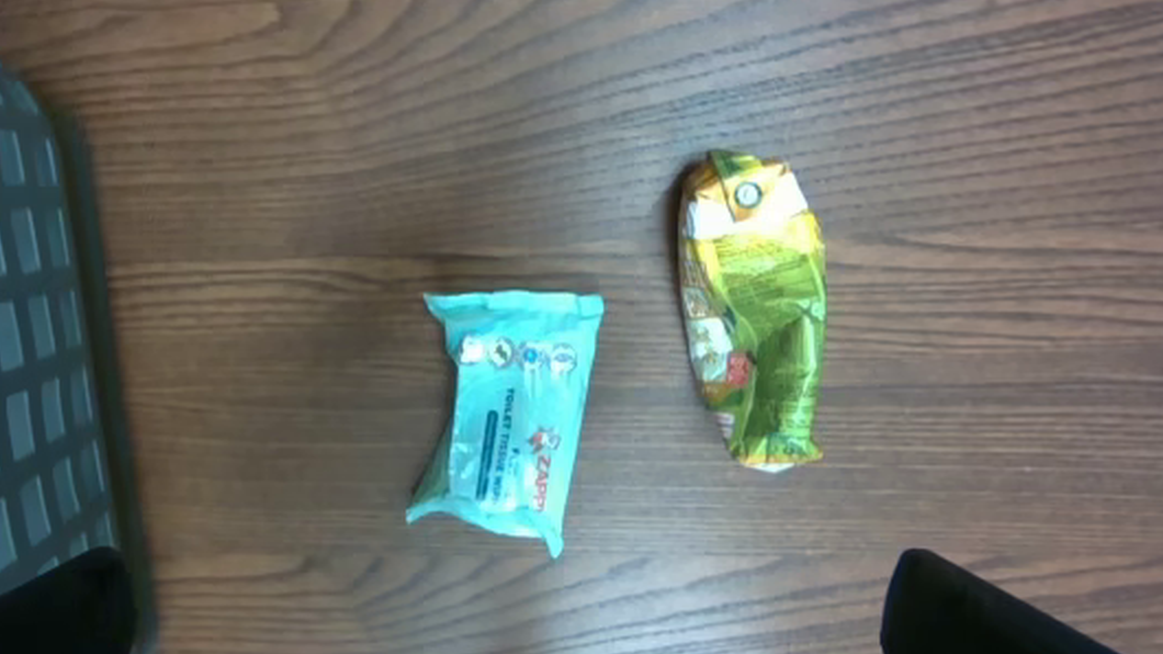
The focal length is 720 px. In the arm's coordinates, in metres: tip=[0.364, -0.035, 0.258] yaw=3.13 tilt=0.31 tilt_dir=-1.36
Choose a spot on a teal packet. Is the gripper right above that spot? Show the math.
Teal packet: pixel (521, 334)
Spot straight below the gripper: (531, 328)
Gap right in the picture ≈ -0.005 m
Gap up in the picture ≈ -0.003 m
Picture right, in the arm's axes = (cos(yaw), sin(yaw)) = (cos(3.13), sin(3.13)) = (-1.000, 0.012)
Picture up, in the arm's axes = (-sin(yaw), cos(yaw)) = (-0.012, -1.000)
Move = gap right × picture right + gap up × picture up = -0.005 × (-1.000, 0.012) + (-0.003) × (-0.012, -1.000) = (0.005, 0.003) m
Goal = tip + move = (0.364, -0.035) + (0.005, 0.003) = (0.369, -0.032) m
Distance to move = √(0.005² + 0.003²) = 0.006 m
Lined up (within 0.02 m)? 0.006 < 0.02, so yes
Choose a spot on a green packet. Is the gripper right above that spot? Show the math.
Green packet: pixel (749, 229)
Spot straight below the gripper: (531, 328)
Gap right in the picture ≈ 0.088 m
Gap up in the picture ≈ 0.048 m
Picture right, in the arm's axes = (cos(yaw), sin(yaw)) = (cos(3.13), sin(3.13)) = (-1.000, 0.012)
Picture up, in the arm's axes = (-sin(yaw), cos(yaw)) = (-0.012, -1.000)
Move = gap right × picture right + gap up × picture up = 0.088 × (-1.000, 0.012) + 0.048 × (-0.012, -1.000) = (-0.089, -0.047) m
Goal = tip + move = (0.364, -0.035) + (-0.089, -0.047) = (0.275, -0.082) m
Distance to move = √((-0.089)² + (-0.047)²) = 0.101 m
Lined up (within 0.02 m)? 0.101 ≥ 0.02, so no
